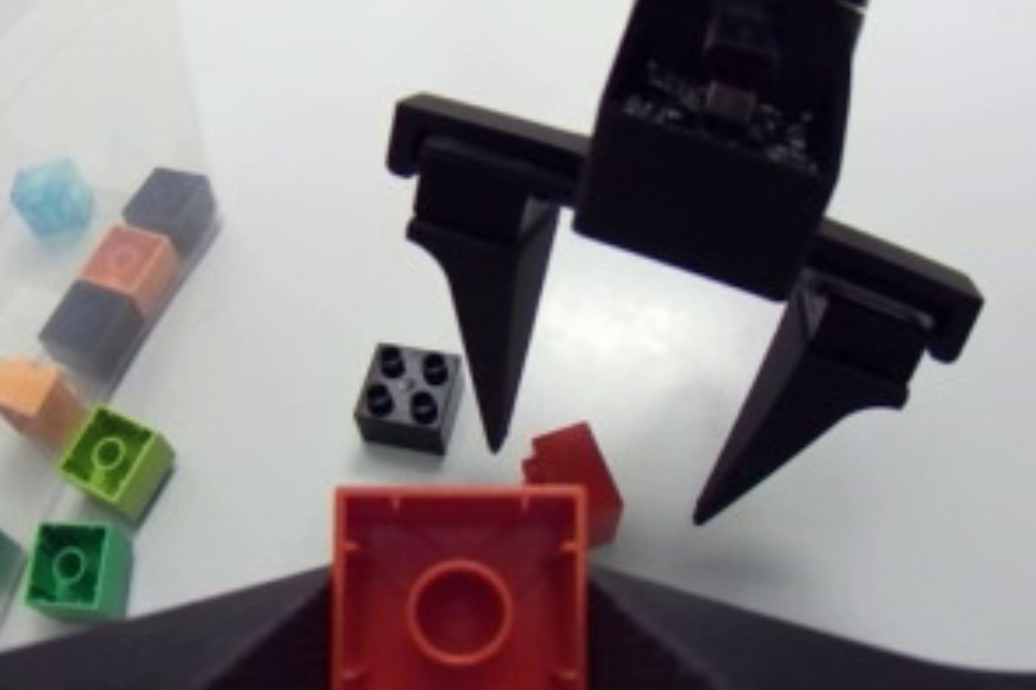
Is the black brick near (404, 401) more than 2 centimeters wide, edge to edge? Answer: Yes.
When you look at this photo, can you tell me which of the two, the black brick near (404, 401) or the orange-red brick near (463, 614), is positioned farther away from the camera that took it? Reply in plain English. Answer: Between the black brick near (404, 401) and the orange-red brick near (463, 614), the greater distance from the camera belongs to the black brick.
Estimate the true distance between the black brick near (404, 401) and the orange-red brick near (463, 614). Use centimetres. Reply in plain English. Answer: The direct distance between the black brick near (404, 401) and the orange-red brick near (463, 614) works out to 17.9 centimeters.
